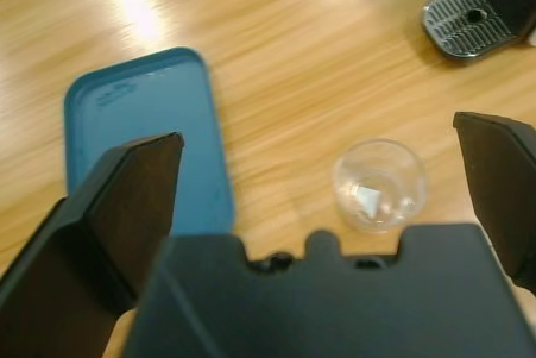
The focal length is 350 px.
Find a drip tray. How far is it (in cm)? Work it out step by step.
Pixel: (460, 22)
Edges: (433, 40), (494, 9)
Size in the image = √((494 − 433)² + (40 − 9)²) = 68 px
True size ≈ 7.3 cm
Depth = focal length × true size / size in the image = 350 × 7.3 / 68 = 37.6 cm
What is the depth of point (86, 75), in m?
0.412
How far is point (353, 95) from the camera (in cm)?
38.7
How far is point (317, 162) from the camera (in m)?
0.368
